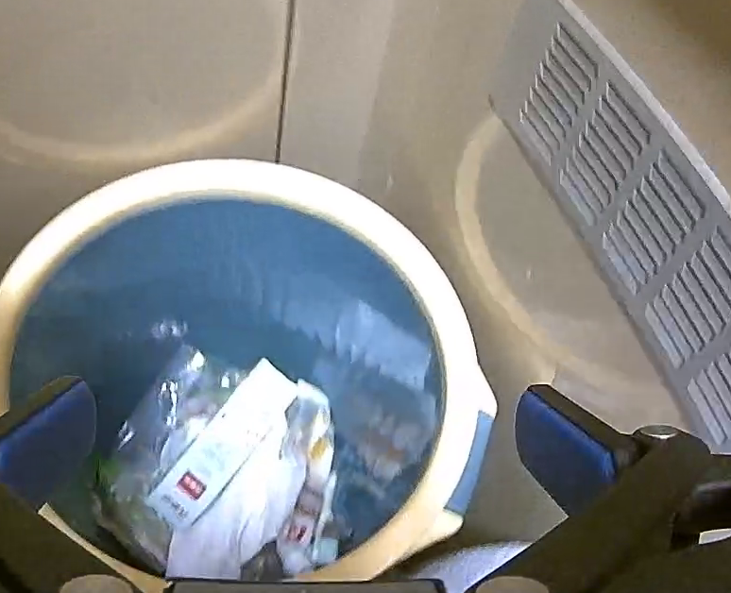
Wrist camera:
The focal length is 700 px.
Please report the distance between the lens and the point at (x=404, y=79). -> roughly 44 centimetres
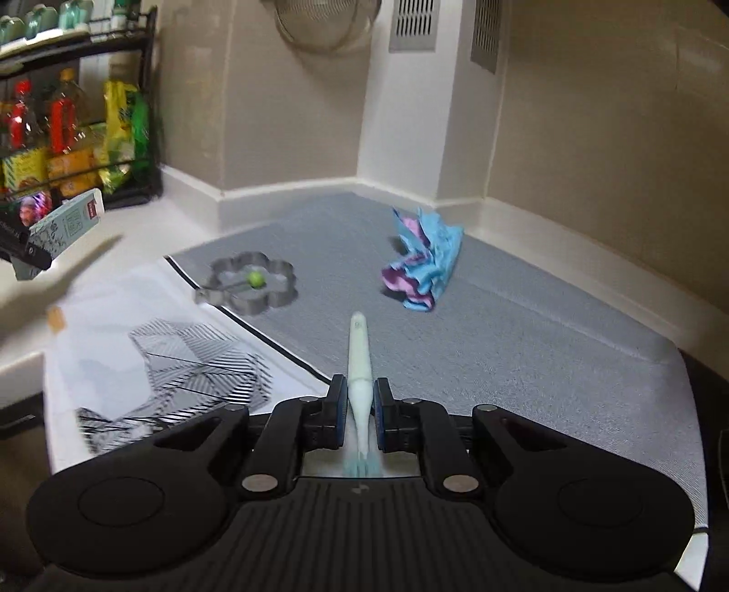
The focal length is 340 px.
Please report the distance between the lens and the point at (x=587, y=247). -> roughly 42 centimetres
